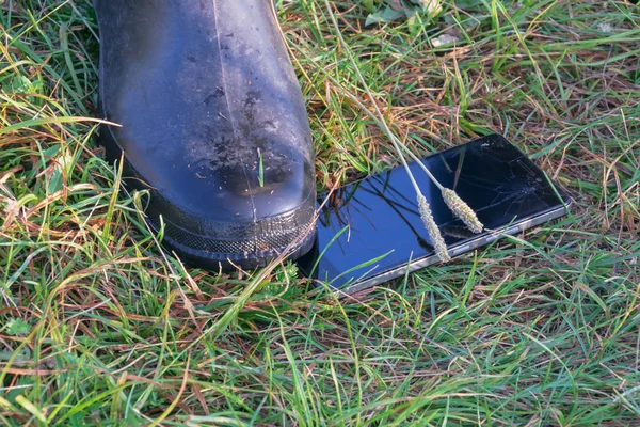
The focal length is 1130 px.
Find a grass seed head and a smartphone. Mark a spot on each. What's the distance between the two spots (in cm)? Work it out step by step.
Grass seed head: at (433, 230), depth: about 58.7 cm
Smartphone: at (395, 222), depth: about 63.0 cm
Difference in the image plane: about 1.7 cm
Depth difference = 63.0 - 58.7 = 4.3 cm
Total distance = sqrt(difference in the image plane^2 + depth difference^2) = sqrt(1.7^2 + 4.3^2) = 4.6 cm
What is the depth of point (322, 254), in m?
0.599
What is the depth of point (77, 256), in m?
0.561
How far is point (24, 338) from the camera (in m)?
0.513
